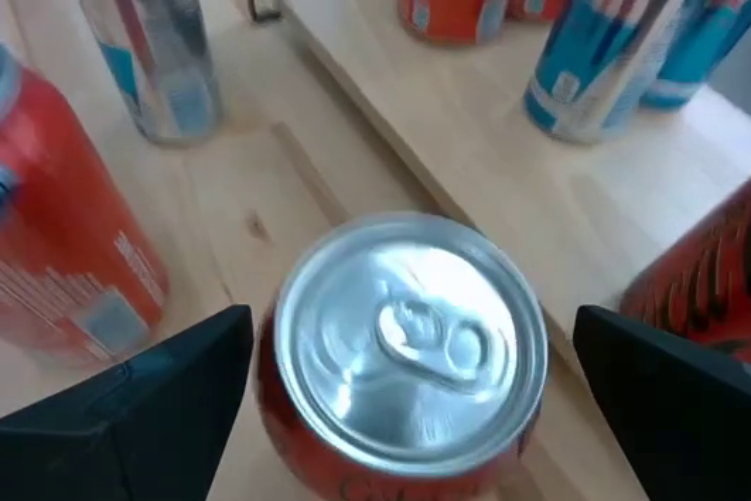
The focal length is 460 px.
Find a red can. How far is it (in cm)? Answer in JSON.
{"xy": [47, 266], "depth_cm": 13.8}
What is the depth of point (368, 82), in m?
0.25
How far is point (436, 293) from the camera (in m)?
0.10
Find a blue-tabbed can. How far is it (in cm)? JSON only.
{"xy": [613, 34], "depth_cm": 18.7}
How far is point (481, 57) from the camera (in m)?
0.27
